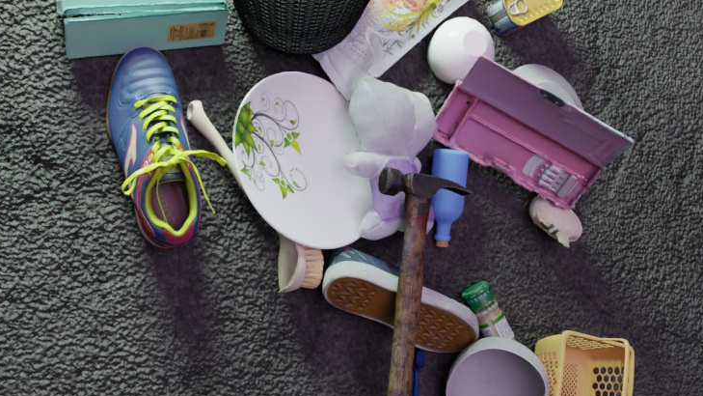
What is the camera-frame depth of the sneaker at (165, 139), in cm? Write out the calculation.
Opposite edges: (117, 64), (197, 227)
Physical size across the line of sight ≈ 21.1 cm
Apparent size = √((197 - 117)² + (227 - 64)²) = 182 px
Focal length ≈ 880 px
Depth = focal length · physical size / apparent size = 880 · 21.1 / 182 = 102.0 cm
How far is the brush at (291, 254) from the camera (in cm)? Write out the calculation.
Opposite edges: (199, 100), (300, 288)
Physical size across the line of sight ≈ 26.1 cm
Apparent size = √((300 - 199)² + (288 - 100)²) = 213 px
Depth = focal length · physical size / apparent size = 880 · 26.1 / 213 = 107.8 cm
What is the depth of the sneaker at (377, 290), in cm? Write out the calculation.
Opposite edges: (325, 267), (474, 340)
Physical size across the line of sight ≈ 21.3 cm
Apparent size = √((474 - 325)² + (340 - 267)²) = 166 px
Depth = focal length · physical size / apparent size = 880 · 21.3 / 166 = 112.9 cm
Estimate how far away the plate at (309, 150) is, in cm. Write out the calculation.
Opposite edges: (303, 72), (303, 245)
Physical size across the line of sight ≈ 21.8 cm
Apparent size = 245 - 72 = 173 px
Depth = focal length · physical size / apparent size = 880 · 21.8 / 173 = 110.9 cm
